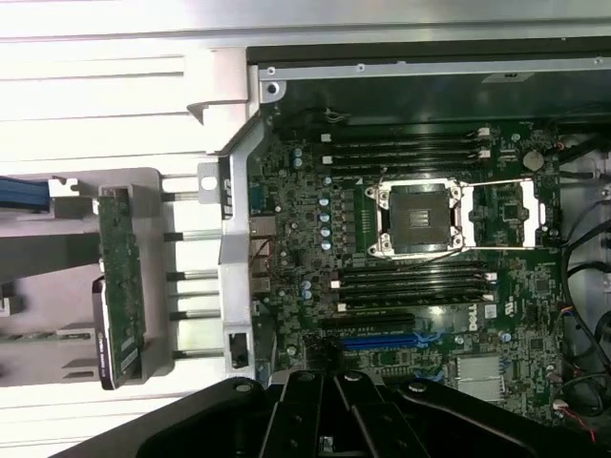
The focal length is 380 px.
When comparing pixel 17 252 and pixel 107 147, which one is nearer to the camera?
pixel 17 252

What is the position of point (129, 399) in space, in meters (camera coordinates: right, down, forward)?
(-0.179, 0.170, 0.381)

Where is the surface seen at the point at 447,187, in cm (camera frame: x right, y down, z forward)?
(13.7, -4.4, 35.9)

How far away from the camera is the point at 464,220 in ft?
1.160

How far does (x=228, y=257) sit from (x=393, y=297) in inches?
7.98

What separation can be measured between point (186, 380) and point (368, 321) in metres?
0.193

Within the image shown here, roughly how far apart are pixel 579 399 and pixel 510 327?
101 mm

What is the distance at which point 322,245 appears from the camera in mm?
352

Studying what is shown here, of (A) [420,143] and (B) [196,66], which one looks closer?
(B) [196,66]

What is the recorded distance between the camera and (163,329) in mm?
372

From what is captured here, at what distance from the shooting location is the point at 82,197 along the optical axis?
1.181 ft

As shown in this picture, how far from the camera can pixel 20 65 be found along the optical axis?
0.365 metres

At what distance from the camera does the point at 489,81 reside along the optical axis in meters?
0.239

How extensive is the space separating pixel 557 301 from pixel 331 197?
0.247 meters

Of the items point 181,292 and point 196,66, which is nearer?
point 196,66

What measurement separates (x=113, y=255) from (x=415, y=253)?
0.268 metres

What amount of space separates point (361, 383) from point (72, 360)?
0.362 meters

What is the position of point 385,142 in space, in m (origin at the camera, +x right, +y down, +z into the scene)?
(0.076, -0.086, 0.356)

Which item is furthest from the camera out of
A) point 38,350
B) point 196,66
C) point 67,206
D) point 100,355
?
point 38,350

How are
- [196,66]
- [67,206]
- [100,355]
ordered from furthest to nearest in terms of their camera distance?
1. [67,206]
2. [100,355]
3. [196,66]

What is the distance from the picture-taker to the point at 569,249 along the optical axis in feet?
1.158

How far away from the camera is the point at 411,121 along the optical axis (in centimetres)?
35.2

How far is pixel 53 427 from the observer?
0.377 metres
